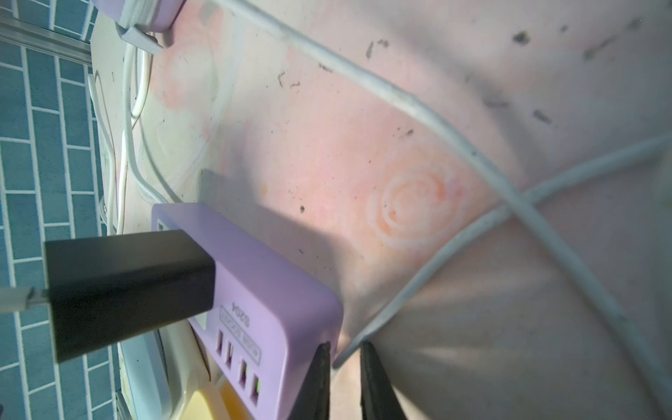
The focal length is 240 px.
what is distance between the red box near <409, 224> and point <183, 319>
The camera can't see the red box from here.
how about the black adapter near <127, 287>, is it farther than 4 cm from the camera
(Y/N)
Y
